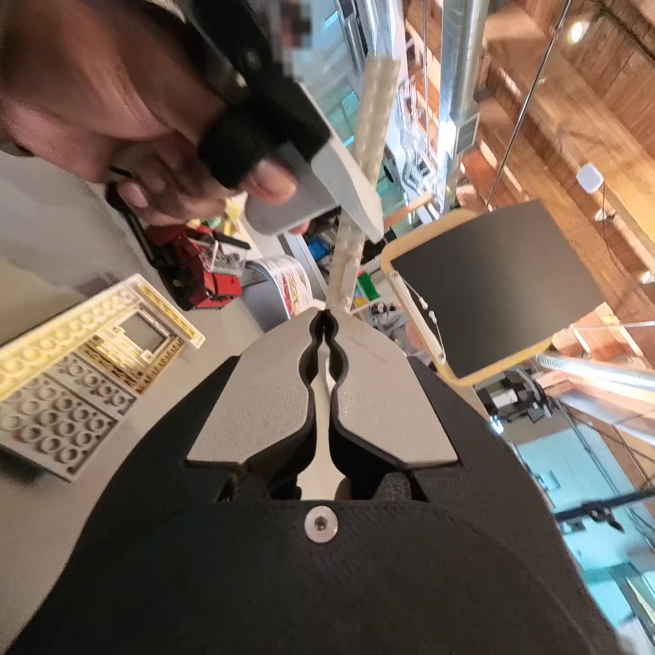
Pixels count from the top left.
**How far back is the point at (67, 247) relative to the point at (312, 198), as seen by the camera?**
1.5 in.

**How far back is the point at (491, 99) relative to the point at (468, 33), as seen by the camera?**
56.5 in.

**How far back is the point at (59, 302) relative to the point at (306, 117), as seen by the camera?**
1.8 in.

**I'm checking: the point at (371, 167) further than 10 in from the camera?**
No.

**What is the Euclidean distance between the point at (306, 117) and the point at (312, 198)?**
1.3 in.

